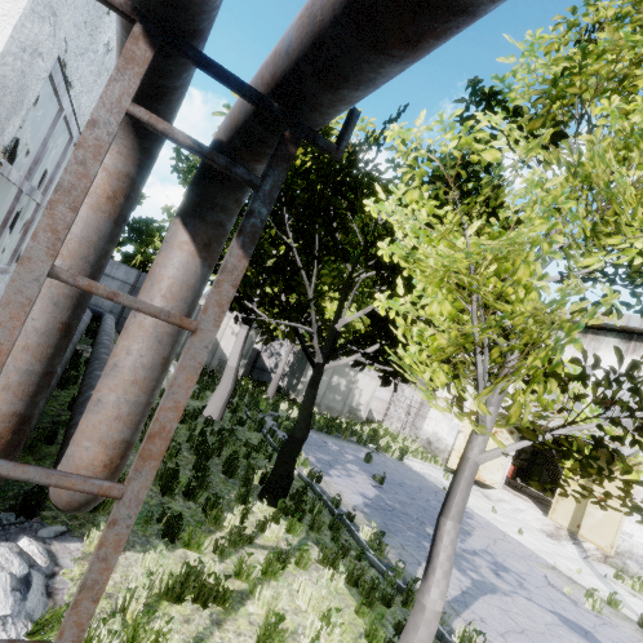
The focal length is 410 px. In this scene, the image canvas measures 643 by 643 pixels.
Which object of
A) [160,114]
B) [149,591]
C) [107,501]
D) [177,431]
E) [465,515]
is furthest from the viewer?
[465,515]

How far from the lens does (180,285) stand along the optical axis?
409cm

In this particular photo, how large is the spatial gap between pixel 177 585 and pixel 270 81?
19.1 ft

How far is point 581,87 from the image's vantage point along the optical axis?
15.8 ft

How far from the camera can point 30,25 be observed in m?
3.16

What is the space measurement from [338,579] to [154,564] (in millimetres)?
3499

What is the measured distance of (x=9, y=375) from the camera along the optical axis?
139 inches

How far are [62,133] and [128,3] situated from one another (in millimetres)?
15120

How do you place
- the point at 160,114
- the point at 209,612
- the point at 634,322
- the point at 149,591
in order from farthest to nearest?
1. the point at 634,322
2. the point at 209,612
3. the point at 149,591
4. the point at 160,114

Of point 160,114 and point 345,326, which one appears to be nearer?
point 160,114

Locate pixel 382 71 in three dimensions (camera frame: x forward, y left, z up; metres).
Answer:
(2.02, -0.30, 1.24)

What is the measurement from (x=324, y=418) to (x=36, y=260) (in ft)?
69.8

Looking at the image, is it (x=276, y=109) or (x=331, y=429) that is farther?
(x=331, y=429)

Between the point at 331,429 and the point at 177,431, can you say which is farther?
the point at 331,429

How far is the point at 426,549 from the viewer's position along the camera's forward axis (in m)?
10.5

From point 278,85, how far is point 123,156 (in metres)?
1.97

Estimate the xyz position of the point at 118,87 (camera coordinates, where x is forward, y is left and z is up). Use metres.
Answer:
(2.23, 1.14, 1.31)

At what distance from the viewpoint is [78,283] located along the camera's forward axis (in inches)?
89.3

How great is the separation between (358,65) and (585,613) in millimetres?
13859

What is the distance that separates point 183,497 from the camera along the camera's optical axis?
768 centimetres

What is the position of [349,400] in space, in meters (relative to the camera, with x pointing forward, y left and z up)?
(26.39, -1.70, -4.98)

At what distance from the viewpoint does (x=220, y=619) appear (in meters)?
5.11

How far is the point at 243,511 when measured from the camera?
25.4 feet
